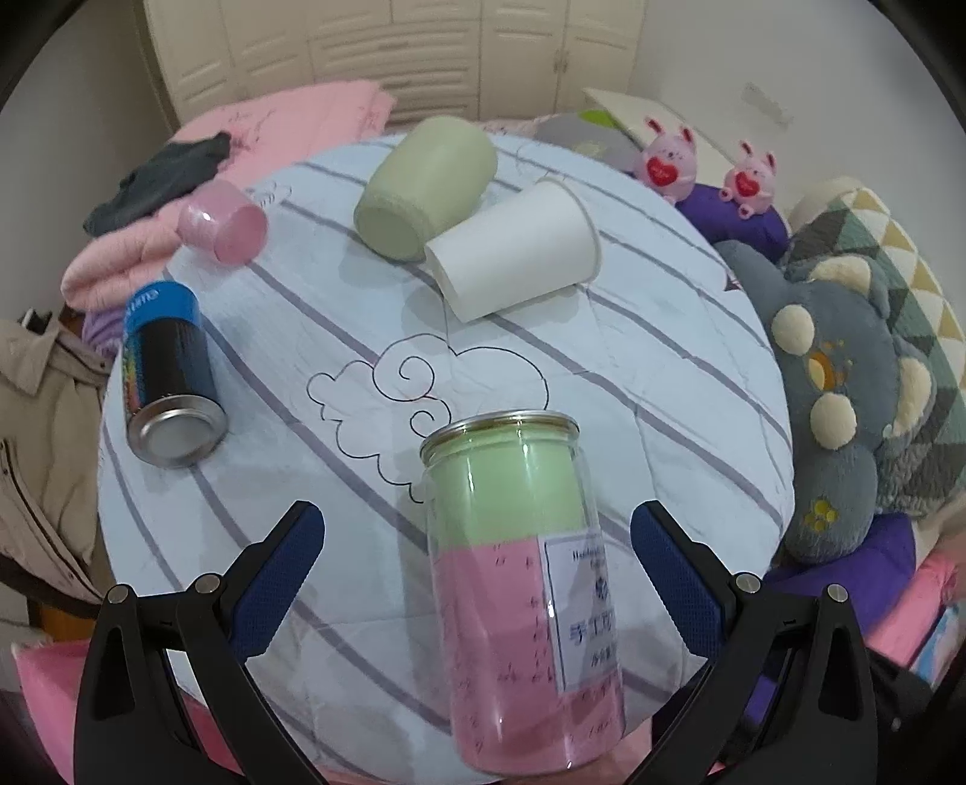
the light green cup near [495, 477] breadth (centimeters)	5.9
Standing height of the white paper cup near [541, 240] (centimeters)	6.6
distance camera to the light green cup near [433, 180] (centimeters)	21.1
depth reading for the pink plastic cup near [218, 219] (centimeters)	20.9
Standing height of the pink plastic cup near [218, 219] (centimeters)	5.9
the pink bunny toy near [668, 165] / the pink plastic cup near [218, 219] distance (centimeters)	62.7
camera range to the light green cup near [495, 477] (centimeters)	12.0
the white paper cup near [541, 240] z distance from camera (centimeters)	18.6
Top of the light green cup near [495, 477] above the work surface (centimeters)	6.2
